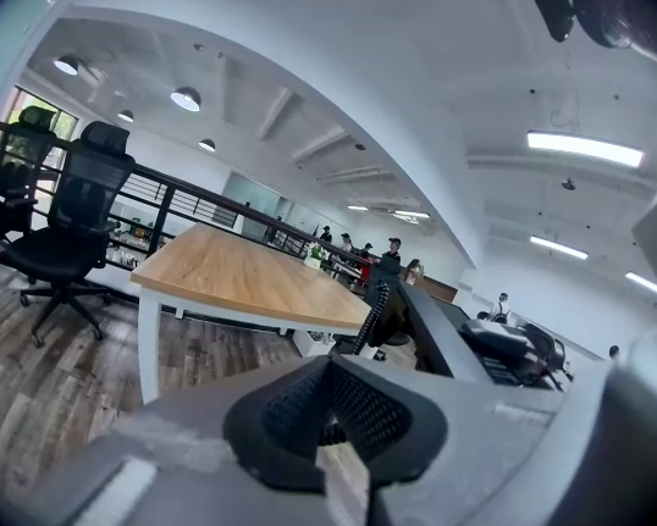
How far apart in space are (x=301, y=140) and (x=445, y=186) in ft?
14.960

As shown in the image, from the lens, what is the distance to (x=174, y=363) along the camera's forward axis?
0.838 m

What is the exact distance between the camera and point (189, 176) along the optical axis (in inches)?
206.23

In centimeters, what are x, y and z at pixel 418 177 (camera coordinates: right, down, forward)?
(121.8, -114.9, 223.1)

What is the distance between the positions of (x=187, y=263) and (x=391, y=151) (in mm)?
2222

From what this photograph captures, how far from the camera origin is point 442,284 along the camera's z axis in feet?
17.834

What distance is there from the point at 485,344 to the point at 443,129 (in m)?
3.502

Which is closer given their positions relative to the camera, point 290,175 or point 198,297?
point 198,297

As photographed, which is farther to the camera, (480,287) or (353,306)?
(480,287)

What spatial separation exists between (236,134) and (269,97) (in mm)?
2584

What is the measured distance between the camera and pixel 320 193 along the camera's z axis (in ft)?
23.383

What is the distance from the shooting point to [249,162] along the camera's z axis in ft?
19.382

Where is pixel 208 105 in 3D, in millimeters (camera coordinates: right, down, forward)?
(-3622, -4820, 3922)

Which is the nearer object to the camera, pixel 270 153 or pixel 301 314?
pixel 301 314

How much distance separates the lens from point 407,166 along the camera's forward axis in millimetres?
2076

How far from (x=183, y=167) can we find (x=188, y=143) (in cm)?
88.3

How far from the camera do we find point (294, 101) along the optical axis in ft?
11.268

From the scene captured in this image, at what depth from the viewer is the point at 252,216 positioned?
4.657 ft

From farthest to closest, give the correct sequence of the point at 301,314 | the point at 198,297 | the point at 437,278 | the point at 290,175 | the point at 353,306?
1. the point at 290,175
2. the point at 437,278
3. the point at 353,306
4. the point at 301,314
5. the point at 198,297

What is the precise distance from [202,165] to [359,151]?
552.2 centimetres

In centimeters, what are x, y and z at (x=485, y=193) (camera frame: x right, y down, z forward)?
(356.4, -155.6, 333.0)

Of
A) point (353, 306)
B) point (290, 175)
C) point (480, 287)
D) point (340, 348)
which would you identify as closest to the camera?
point (353, 306)

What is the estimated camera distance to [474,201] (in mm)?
3458
